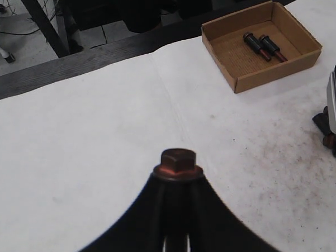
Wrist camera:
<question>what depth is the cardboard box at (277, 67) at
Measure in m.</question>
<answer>0.444</answer>
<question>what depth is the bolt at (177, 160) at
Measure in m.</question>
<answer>0.109</answer>
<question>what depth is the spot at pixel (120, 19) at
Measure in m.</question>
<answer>1.736</answer>
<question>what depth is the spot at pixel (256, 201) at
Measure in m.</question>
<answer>0.376</answer>
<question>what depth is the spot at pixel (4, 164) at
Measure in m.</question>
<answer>0.456</answer>
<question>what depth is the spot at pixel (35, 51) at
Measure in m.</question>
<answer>1.653</answer>
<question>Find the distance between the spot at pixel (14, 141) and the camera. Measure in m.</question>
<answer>0.478</answer>
